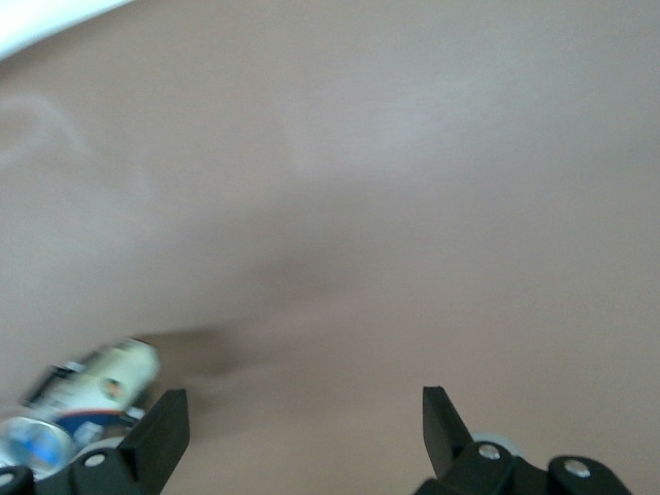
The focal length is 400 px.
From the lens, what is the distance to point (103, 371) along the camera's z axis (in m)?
0.519

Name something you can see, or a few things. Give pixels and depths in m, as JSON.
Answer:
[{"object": "can", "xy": [98, 384], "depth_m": 0.493}]

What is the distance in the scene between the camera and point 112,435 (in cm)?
52.4

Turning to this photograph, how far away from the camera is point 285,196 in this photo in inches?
22.17

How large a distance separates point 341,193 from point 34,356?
1.839 ft

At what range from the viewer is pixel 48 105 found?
55.2cm

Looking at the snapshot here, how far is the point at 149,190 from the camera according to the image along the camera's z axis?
57.1cm

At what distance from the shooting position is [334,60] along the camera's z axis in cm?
52.0

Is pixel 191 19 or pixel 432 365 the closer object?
pixel 191 19

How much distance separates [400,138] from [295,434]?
0.490 metres

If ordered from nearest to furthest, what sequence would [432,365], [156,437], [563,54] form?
[156,437], [563,54], [432,365]

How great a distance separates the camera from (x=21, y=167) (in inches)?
22.55

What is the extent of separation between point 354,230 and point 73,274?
1.422 ft

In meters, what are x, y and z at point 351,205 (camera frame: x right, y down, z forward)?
(0.026, -0.061, 0.561)

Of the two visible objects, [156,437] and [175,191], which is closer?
[156,437]

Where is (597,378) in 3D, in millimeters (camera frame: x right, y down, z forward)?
(402, 197, 600)

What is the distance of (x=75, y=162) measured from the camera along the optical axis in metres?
0.567

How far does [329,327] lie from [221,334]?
16.8cm
